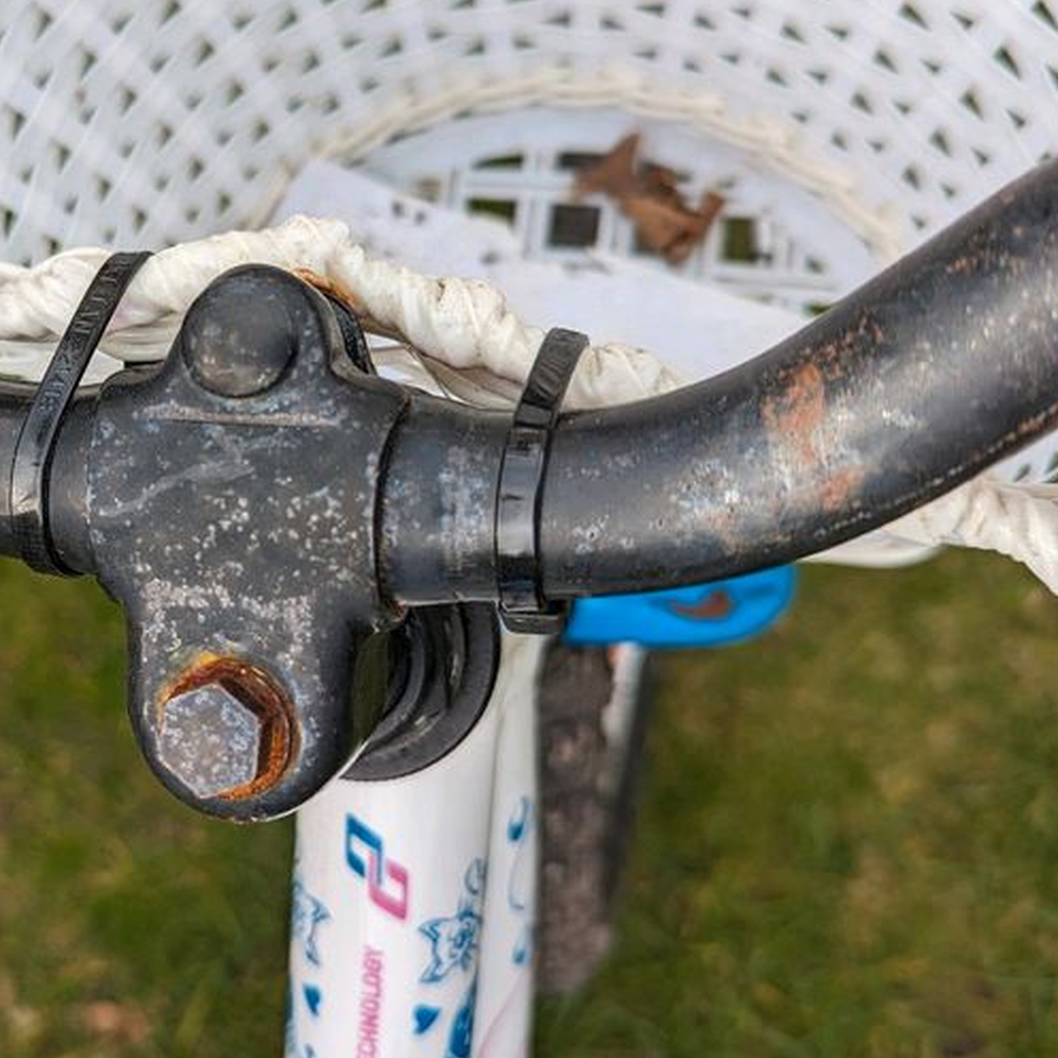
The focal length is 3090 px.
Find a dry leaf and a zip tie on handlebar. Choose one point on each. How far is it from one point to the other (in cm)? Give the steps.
Dry leaf: at (652, 201), depth ≈ 65.3 cm
Zip tie on handlebar: at (52, 411), depth ≈ 38.1 cm
Offset in the image plane ≈ 12.1 cm
Depth offset = 65.3 - 38.1 = 27.2 cm
Distance = √(offset in the image plane² + depth offset²) = √(12.1² + 27.2²) = 29.8 cm
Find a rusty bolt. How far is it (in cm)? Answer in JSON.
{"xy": [224, 729], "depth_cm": 35.6}
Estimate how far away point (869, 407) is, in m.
0.35
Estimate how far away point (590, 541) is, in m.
0.36
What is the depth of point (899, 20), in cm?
59.7
